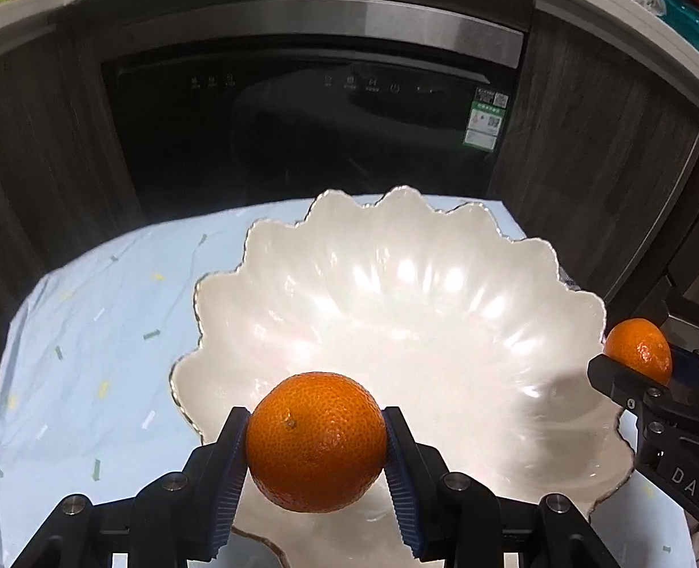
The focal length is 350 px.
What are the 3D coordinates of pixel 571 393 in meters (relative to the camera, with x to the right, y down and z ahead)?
(0.160, 0.071, 0.203)

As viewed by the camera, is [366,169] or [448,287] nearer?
[448,287]

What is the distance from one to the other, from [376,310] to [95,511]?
8.93 inches

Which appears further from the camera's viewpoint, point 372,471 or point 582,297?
point 582,297

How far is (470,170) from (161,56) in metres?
0.455

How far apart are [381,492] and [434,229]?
0.651ft

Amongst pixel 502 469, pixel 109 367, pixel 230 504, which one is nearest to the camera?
pixel 230 504

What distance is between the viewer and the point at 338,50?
0.355 meters

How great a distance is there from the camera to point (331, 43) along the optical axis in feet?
1.145

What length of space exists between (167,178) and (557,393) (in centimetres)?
61.0

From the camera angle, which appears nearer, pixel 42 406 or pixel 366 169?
pixel 42 406

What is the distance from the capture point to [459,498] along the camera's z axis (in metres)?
0.066

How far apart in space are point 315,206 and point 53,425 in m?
0.256

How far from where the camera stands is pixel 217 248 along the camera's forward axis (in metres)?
0.307

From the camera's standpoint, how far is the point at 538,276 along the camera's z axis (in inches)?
9.73

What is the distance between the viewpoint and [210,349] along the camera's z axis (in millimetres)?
179

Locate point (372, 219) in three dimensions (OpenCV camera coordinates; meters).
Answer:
(0.018, -0.050, 0.270)

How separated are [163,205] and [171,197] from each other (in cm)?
3.0

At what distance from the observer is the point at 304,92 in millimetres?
402

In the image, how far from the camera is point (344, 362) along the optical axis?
0.234 m

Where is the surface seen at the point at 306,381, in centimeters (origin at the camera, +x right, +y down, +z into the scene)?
(-1.3, 3.0, 10.4)

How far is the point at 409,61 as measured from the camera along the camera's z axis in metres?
0.354

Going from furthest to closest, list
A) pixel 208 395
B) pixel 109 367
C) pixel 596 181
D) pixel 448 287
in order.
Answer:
pixel 596 181
pixel 448 287
pixel 109 367
pixel 208 395
